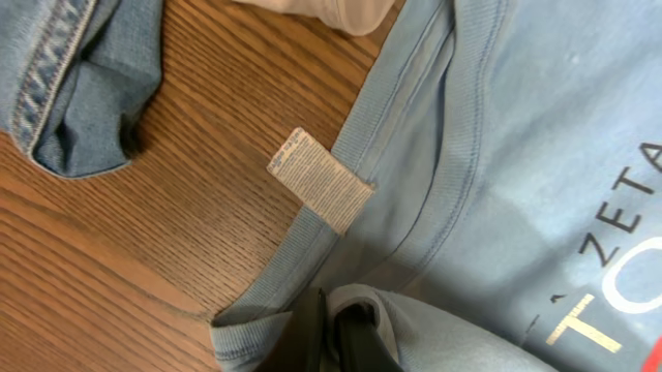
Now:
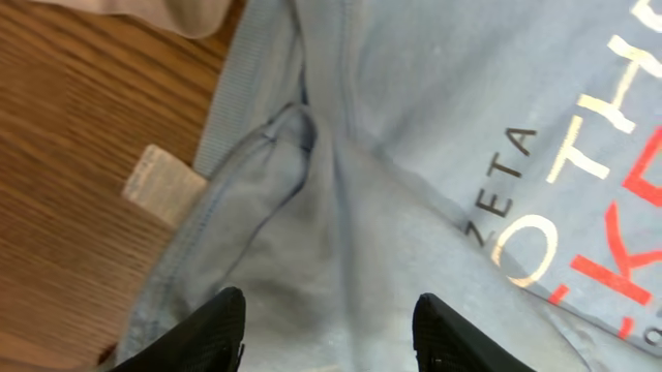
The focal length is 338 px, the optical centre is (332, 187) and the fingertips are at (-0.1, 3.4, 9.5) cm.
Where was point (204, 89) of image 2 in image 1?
[350, 82]
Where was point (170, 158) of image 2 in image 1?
[312, 141]
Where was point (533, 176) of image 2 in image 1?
out of view
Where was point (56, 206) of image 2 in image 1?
[211, 170]
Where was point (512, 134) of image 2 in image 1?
[647, 149]
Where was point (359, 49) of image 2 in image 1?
[499, 53]
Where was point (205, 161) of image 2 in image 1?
[341, 147]
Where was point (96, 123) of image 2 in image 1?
[254, 103]
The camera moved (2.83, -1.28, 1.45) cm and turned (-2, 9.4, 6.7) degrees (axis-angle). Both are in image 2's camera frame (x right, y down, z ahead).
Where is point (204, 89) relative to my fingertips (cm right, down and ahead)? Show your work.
Same point in image 1: (350, 82)
Lens distortion: small
Corrected for the turn = (350, 82) rotated by (2, -9.4, -6.7) degrees = (281, 70)
Parallax in x = 281 - 204 = 77 px
Pixels from centre = 281 - 332 = -51 px
Depth = (focal length × move right - pixels from centre × move ahead) / parallax = (338 × 2.83 - (-51) × 1.45) / 77 = (956.54 - (-73.95)) / 77 = 1030.49 / 77 = 13.4 cm
Right of the camera = (x - centre x) × depth / focal length = (204 - 332) × 13.4 / 338 = -5.1 cm
Down from the camera = (y - centre y) × depth / focal length = (89 - 187) × 13.4 / 338 = -3.9 cm
From the fingertips = (right, down, depth) - fingertips = (-5.1, -3.9, 13.4) - (-0.1, 3.4, 9.5) = (-5.0, -7.3, 3.9) cm
Would the fingertips close on that exact spot? no
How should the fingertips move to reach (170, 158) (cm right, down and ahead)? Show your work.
Same point in image 1: (312, 141)
Lens distortion: small
Corrected for the turn = (312, 141) rotated by (2, -9.4, -6.7) degrees = (249, 134)
Parallax in x = 249 - 170 = 79 px
Pixels from centre = 249 - 332 = -83 px
Depth = (focal length × move right - pixels from centre × move ahead) / parallax = (338 × 2.83 - (-83) × 1.45) / 79 = (956.54 - (-120.35)) / 79 = 1076.89 / 79 = 13.6 cm
Right of the camera = (x - centre x) × depth / focal length = (170 - 332) × 13.6 / 338 = -6.5 cm
Down from the camera = (y - centre y) × depth / focal length = (158 - 187) × 13.6 / 338 = -1.2 cm
From the fingertips = (right, down, depth) - fingertips = (-6.5, -1.2, 13.6) - (-0.1, 3.4, 9.5) = (-6.4, -4.6, 4.1) cm
Would the fingertips close on that exact spot? no
